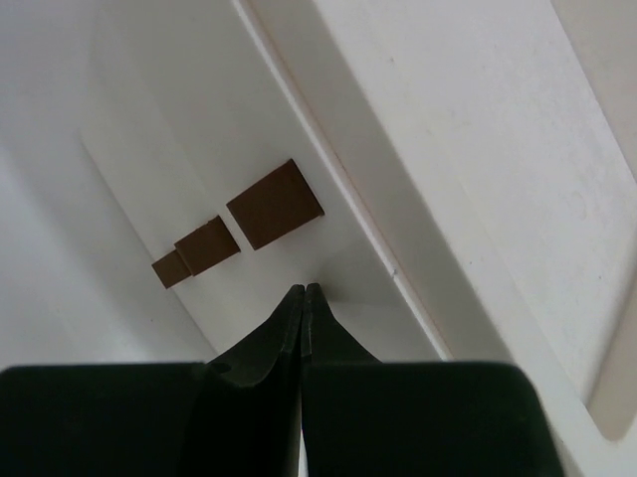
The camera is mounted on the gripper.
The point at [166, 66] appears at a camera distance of 6.0 in.
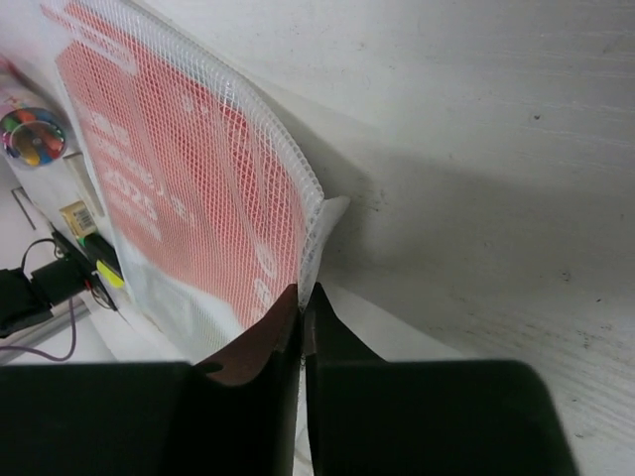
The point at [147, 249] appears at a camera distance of 11.6 in.
